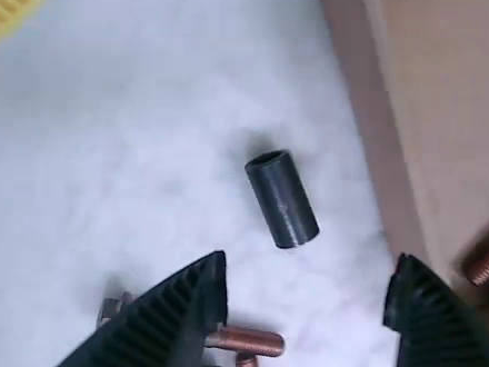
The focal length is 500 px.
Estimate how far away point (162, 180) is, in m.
0.18
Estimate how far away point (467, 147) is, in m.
0.20
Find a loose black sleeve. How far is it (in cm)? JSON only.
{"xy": [281, 199], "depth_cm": 17.8}
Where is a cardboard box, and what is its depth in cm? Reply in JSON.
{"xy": [467, 87], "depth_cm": 19.8}
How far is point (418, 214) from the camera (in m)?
0.17
